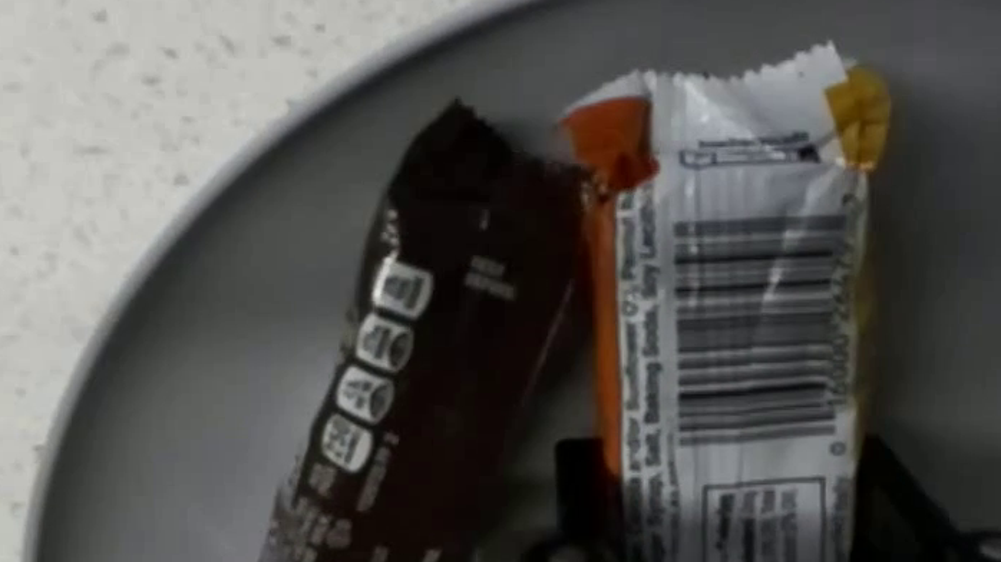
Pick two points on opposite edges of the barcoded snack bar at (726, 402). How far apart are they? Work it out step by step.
True size ≈ 3.9 cm
Edges: (598, 418), (867, 386)
Size in pixels = √((867 − 598)² + (418 − 386)²) = 271 px
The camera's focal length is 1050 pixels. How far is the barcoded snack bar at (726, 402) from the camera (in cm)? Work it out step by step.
Distance from the camera = focal length × true size / size in pixels = 1050 × 3.9 / 271 = 15.1 cm
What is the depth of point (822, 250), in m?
0.143
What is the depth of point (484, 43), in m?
0.153
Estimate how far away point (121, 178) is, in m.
0.173
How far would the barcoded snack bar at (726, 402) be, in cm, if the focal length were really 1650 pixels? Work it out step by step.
Distance from the camera = focal length × true size / size in pixels = 1650 × 3.9 / 271 = 23.7 cm
